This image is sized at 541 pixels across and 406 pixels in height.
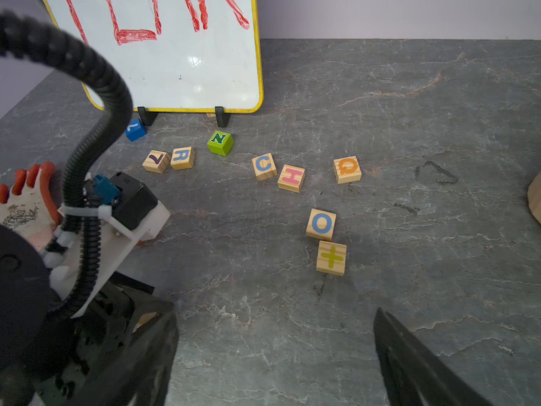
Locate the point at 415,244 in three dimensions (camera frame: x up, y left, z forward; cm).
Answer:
(-4.3, -16.3, 25.5)

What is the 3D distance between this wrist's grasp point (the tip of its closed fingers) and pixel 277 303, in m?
0.16

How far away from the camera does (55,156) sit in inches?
16.66

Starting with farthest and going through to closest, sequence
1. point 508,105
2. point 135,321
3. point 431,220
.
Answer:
point 508,105, point 431,220, point 135,321

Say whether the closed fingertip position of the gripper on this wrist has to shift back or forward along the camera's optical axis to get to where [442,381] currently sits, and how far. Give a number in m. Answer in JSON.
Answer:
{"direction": "back", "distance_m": 0.037}

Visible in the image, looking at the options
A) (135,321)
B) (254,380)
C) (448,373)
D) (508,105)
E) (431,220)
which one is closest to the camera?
(448,373)

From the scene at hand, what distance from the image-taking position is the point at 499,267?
23.2 cm

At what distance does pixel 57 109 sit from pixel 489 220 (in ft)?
2.56

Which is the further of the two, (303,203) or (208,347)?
(303,203)

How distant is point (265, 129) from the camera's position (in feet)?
1.22

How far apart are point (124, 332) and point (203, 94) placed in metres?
0.32

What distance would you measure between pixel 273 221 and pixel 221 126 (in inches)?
7.54

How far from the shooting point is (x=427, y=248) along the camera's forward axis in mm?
251

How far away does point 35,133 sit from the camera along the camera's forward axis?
468mm

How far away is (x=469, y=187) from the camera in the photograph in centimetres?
27.6

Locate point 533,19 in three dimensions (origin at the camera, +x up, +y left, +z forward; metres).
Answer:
(0.290, -0.444, 0.368)

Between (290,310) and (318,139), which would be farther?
(318,139)

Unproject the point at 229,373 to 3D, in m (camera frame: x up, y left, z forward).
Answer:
(-0.155, 0.040, 0.227)

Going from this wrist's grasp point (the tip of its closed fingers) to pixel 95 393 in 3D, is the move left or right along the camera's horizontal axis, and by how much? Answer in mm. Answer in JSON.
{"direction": "left", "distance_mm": 48}

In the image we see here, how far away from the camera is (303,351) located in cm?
22.5

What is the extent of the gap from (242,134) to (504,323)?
14.84 inches

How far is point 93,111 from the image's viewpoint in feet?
1.55

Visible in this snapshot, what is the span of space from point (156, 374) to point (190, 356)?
0.18 m

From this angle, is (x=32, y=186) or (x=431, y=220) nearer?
(x=431, y=220)

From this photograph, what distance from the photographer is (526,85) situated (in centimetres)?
33.6

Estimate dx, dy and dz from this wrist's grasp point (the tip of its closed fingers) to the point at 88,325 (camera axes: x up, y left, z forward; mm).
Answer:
(-28, 125, 60)

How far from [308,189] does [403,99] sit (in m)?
0.22
